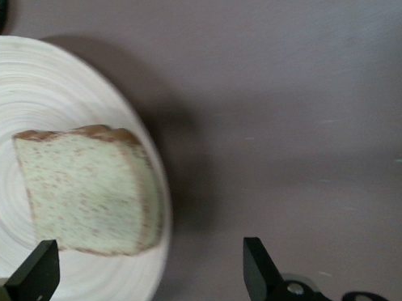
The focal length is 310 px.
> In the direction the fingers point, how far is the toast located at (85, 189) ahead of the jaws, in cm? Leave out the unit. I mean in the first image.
10.4
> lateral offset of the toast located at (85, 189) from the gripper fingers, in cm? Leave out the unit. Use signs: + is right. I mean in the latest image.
-6.2
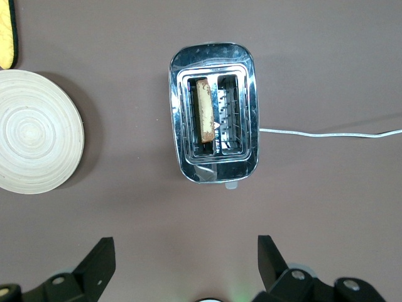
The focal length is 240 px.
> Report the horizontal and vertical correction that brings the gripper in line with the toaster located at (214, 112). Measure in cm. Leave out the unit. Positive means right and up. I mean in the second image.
(3.4, 9.7)
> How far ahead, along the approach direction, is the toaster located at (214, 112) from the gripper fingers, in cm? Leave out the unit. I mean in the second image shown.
27.7
